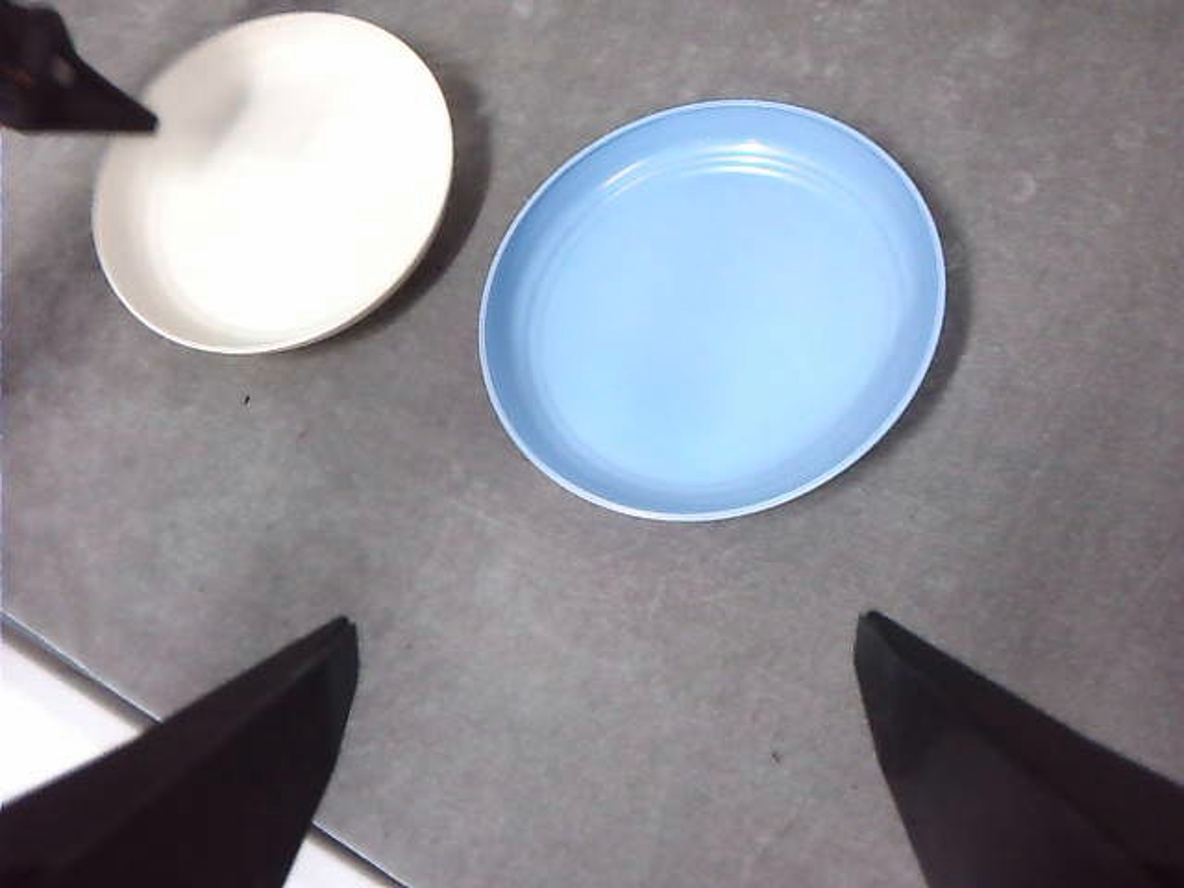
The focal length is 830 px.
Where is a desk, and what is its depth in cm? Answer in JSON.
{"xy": [1038, 517], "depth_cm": 31.5}
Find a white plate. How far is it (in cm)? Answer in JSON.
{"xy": [278, 176], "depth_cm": 48.0}
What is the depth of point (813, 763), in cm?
30.6
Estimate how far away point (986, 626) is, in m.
0.31
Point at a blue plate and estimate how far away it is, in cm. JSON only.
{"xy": [713, 304], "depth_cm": 37.8}
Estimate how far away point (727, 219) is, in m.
0.39
